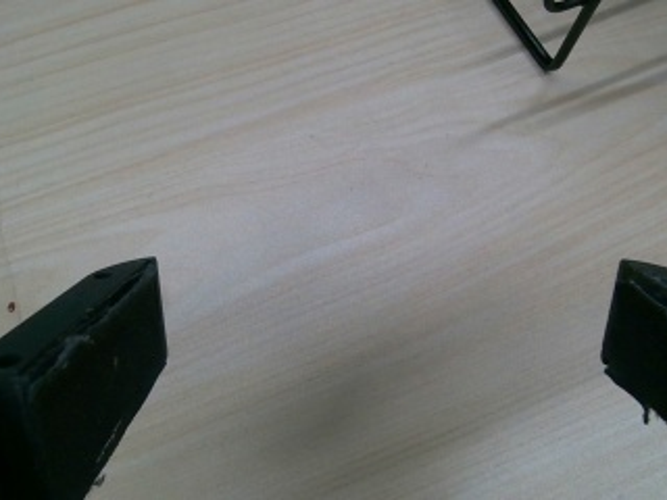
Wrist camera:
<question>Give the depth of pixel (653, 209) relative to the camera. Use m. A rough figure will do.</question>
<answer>Somewhere near 0.16 m.</answer>
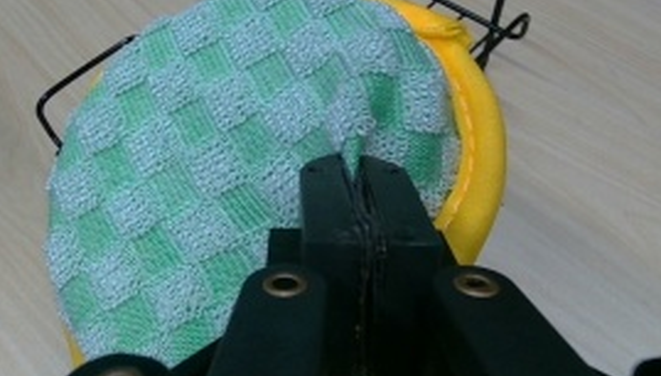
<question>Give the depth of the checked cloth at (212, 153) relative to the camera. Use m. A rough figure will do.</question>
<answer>Somewhere near 0.12 m.</answer>
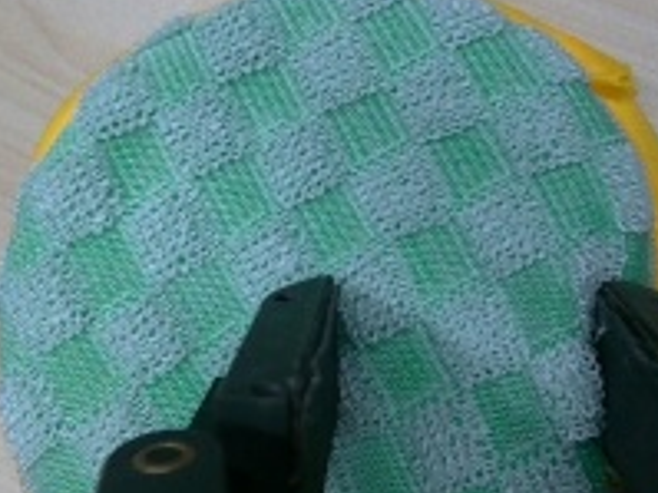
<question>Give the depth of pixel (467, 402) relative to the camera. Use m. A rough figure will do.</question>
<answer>Somewhere near 0.10 m.</answer>
